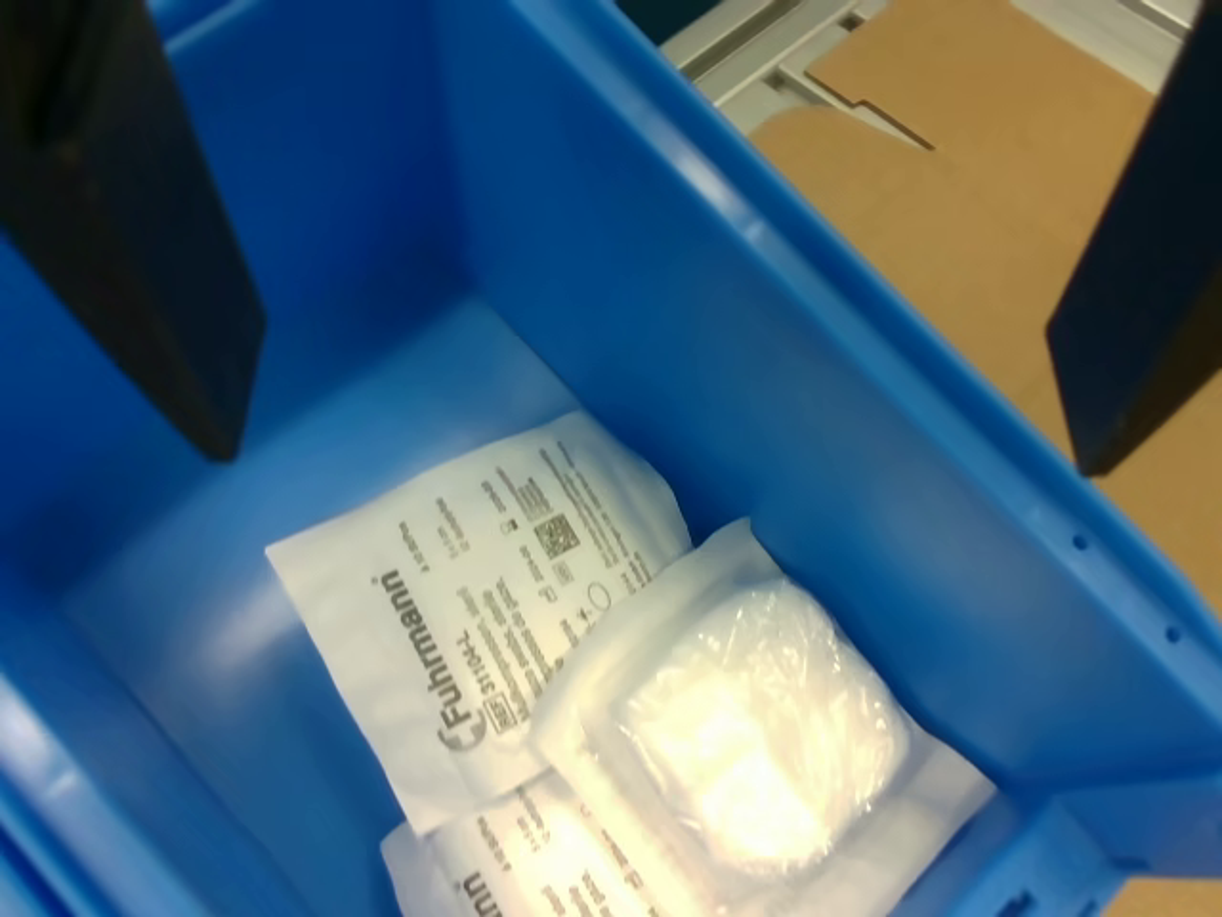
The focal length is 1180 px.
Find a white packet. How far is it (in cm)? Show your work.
Location: (443, 600)
Opposite edges: (340, 694), (680, 516)
Apparent size = √((680 − 340)² + (694 − 516)²) = 384 px
Physical size ≈ 8.4 cm
Distance from the camera = focal length × physical size / apparent size = 1180 × 8.4 / 384 = 25.8 cm
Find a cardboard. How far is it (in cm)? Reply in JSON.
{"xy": [978, 220], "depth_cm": 38.3}
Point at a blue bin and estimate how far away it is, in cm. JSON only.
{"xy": [499, 220], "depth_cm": 27.8}
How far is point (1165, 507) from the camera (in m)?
0.332
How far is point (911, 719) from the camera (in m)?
0.281
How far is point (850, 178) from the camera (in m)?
0.393
